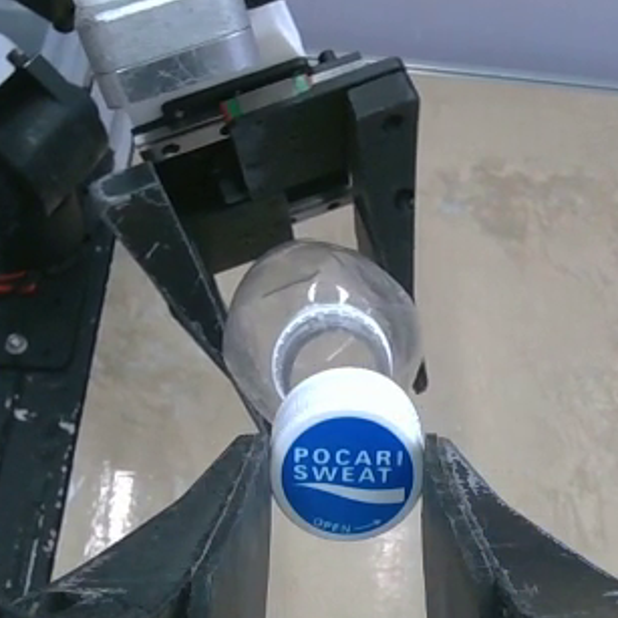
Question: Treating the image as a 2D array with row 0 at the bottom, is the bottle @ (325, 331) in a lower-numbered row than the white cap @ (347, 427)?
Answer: no

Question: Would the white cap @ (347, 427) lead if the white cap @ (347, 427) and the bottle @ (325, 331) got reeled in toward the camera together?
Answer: yes

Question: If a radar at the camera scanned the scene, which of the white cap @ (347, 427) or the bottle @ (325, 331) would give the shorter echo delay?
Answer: the white cap

